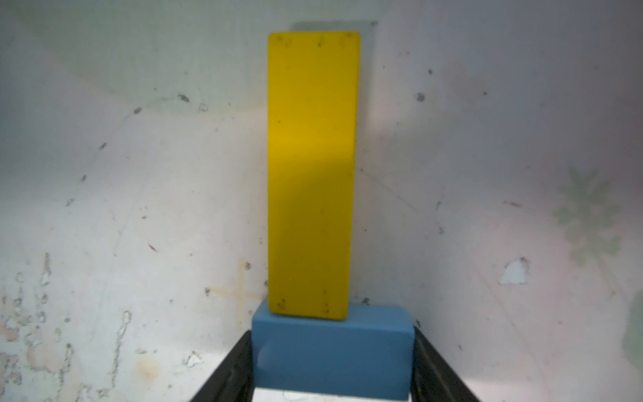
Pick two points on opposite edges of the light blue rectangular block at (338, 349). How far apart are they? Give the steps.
Actual size ≈ 5.6 cm
Edge pixels: (252, 343), (412, 355)
Size in the image = √((412 − 252)² + (355 − 343)²) = 160 px
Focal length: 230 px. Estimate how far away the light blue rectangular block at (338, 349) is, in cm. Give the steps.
Distance from the camera = focal length × actual size ÷ size in the image = 230 × 5.6 ÷ 160 = 8.1 cm
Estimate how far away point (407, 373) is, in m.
0.078
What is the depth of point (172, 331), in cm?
10.7
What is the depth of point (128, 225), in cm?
10.2
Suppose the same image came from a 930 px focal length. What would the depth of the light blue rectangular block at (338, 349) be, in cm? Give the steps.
Distance from the camera = focal length × actual size ÷ size in the image = 930 × 5.6 ÷ 160 = 32.5 cm
